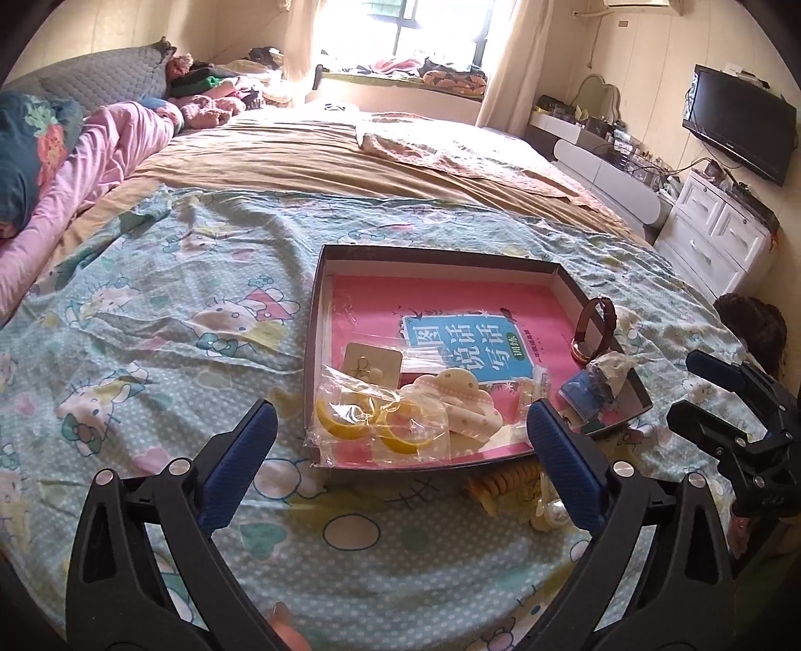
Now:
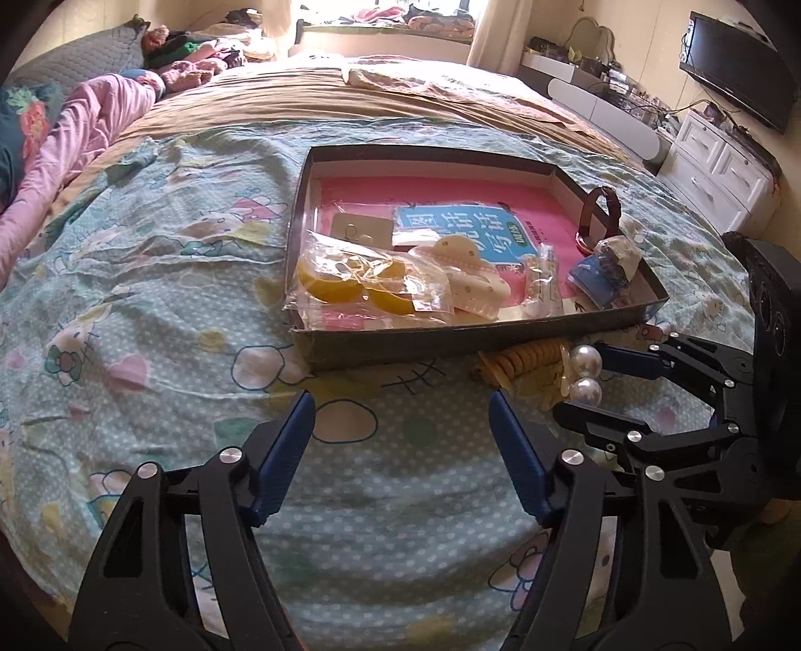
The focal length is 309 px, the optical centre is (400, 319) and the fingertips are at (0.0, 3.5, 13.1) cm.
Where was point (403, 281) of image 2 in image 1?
[409, 426]
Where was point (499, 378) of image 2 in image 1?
[483, 499]
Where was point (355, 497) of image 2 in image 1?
[360, 591]
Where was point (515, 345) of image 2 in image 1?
[501, 468]
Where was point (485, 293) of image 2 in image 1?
[480, 426]
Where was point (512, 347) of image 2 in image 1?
[498, 470]
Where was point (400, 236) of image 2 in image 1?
[407, 363]
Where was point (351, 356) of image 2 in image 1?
[360, 480]
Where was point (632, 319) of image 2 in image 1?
[615, 428]
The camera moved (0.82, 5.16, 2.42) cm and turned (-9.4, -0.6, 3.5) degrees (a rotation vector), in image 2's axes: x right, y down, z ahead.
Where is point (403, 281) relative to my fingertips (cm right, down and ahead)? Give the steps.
Match in image 1: (409, 426)
Lens distortion: small
With the camera's turn undone = (409, 426) rotated by (9.4, 0.6, -3.5) degrees = (417, 371)
Parallax in y = 371 − 281 = 90 px
Pixels from centre = 371 − 319 = 52 px
Depth = (focal length × move down − pixels from centre × move ahead) ÷ parallax = (309 × 5.16 − 52 × 2.42) ÷ 90 = (1594.44 − 125.84) ÷ 90 = 1468.6 ÷ 90 = 16.3 cm
Right of the camera = (x − centre x) × depth ÷ focal length = (403 − 400) × 16.3 ÷ 309 = 0.2 cm
Down from the camera = (y − centre y) × depth ÷ focal length = (281 − 319) × 16.3 ÷ 309 = -2.0 cm
From the fingertips = (right, down, depth) − fingertips = (0.2, -2.0, 16.3) − (0.0, 3.5, 13.1) = (0.2, -5.5, 3.2) cm
Between the fingers? no
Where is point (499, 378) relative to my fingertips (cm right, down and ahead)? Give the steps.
Match in image 1: (483, 499)
Lens distortion: too large to triangulate
Depth ≈ 16.6 cm
Right of the camera ≈ 5.6 cm
Down from the camera ≈ 3.3 cm
From the fingertips = (right, down, depth) − fingertips = (5.6, 3.3, 16.6) − (0.0, 3.5, 13.1) = (5.6, -0.2, 3.5) cm
Between the fingers? no
